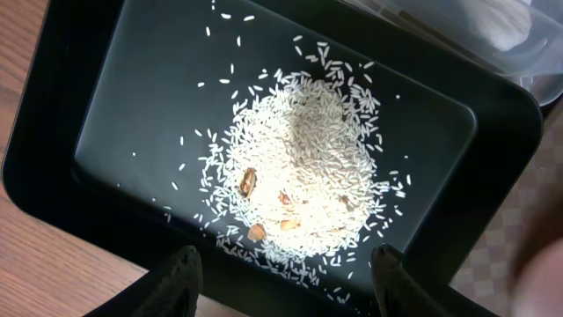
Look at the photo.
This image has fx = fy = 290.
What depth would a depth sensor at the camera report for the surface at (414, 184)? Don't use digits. One hundred ninety-eight millimetres
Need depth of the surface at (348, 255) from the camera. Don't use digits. Two hundred ten millimetres
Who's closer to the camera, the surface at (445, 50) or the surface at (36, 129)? The surface at (445, 50)
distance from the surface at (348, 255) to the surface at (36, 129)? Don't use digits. Two hundred twenty-four millimetres
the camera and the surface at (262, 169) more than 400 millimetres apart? Nope
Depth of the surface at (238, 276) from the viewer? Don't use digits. Two hundred three millimetres
